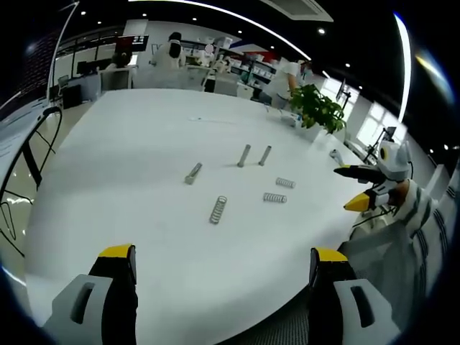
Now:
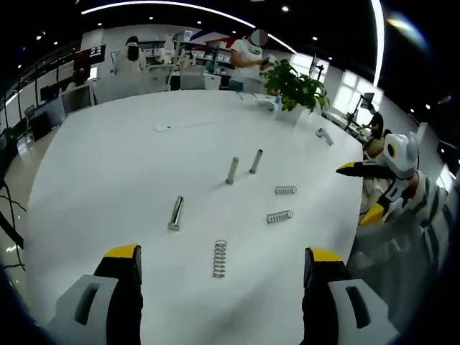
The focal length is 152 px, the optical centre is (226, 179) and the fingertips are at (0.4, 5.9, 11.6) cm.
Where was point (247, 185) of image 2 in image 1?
[254, 172]
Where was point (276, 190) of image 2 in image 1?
[277, 180]
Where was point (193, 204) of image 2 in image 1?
[207, 172]
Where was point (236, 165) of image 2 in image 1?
[247, 152]
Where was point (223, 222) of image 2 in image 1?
[227, 188]
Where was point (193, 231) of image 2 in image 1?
[202, 188]
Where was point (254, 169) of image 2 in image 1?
[262, 162]
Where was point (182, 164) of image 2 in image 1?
[205, 145]
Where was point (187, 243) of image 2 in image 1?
[195, 195]
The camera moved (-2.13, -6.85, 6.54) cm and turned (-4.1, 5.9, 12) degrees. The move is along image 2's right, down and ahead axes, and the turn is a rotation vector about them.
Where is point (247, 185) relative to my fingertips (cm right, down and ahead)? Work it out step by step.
Match in image 1: (254, 172)
Lens distortion: small
Corrected for the turn = (254, 172) rotated by (4.1, -5.9, -12) degrees = (235, 157)
Disparity in y = 157 - 185 = -28 px
Pixels from centre = 157 - 179 = -22 px
Depth = (focal length * move down - pixels from centre * move ahead) / disparity = (152 * (-6.85) - (-22) * 6.54) / (-28) = (-1041.2 - (-143.88)) / (-28) = -897.32 / (-28) = 32.0 cm
Right of the camera: about 4.5 cm
Down from the camera: about 1.4 cm
From the fingertips = (right, down, depth) - fingertips = (4.5, 1.4, 32.0) - (0.4, 5.9, 11.6) = (4.1, -4.5, 20.4) cm
Is that point where the fingertips would close? no
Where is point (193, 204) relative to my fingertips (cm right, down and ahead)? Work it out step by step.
Match in image 1: (207, 172)
Lens distortion: small
Corrected for the turn = (207, 172) rotated by (4.1, -5.9, -12) degrees = (189, 167)
Disparity in y = 167 - 204 = -37 px
Pixels from centre = 167 - 179 = -12 px
Depth = (focal length * move down - pixels from centre * move ahead) / disparity = (152 * (-6.85) - (-12) * 6.54) / (-37) = (-1041.2 - (-78.48)) / (-37) = -962.72 / (-37) = 26.0 cm
Right of the camera: about -5.8 cm
Down from the camera: about 4.4 cm
From the fingertips = (right, down, depth) - fingertips = (-5.8, 4.4, 26.0) - (0.4, 5.9, 11.6) = (-6.2, -1.5, 14.4) cm
Is that point where the fingertips would close? no
